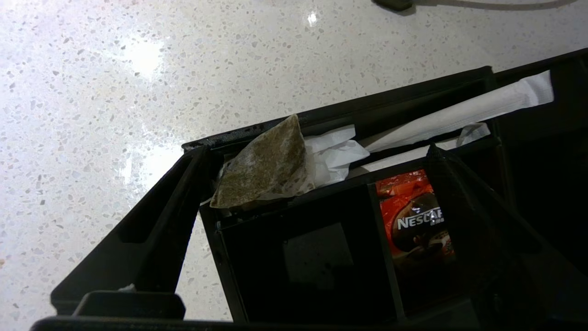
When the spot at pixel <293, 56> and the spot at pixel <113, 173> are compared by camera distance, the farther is the spot at pixel <293, 56>.
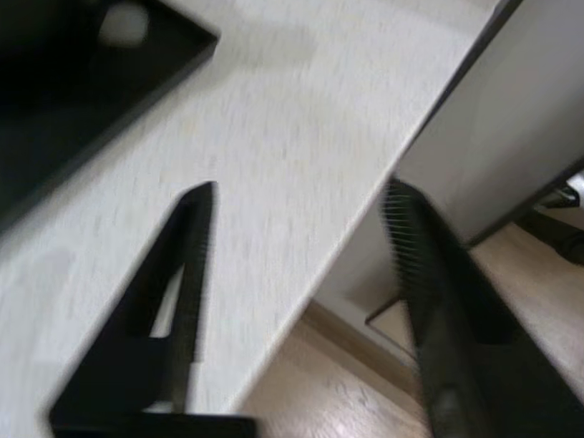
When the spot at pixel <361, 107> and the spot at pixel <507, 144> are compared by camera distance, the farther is the spot at pixel <507, 144>.
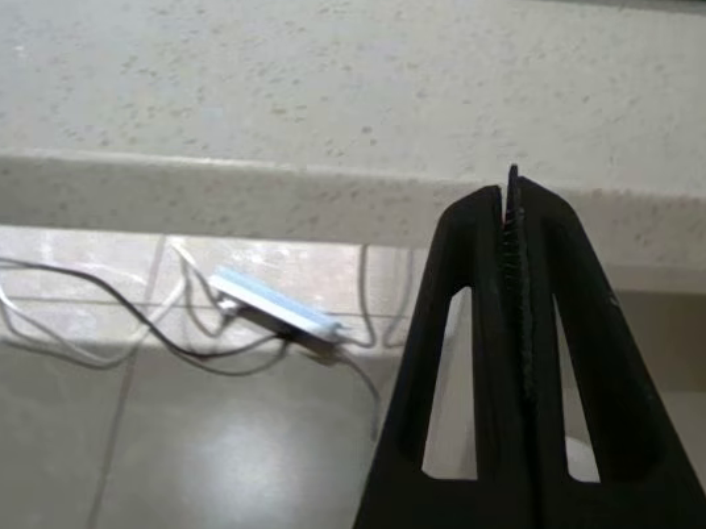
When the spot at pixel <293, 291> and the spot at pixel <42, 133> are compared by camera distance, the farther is the spot at pixel <293, 291>.
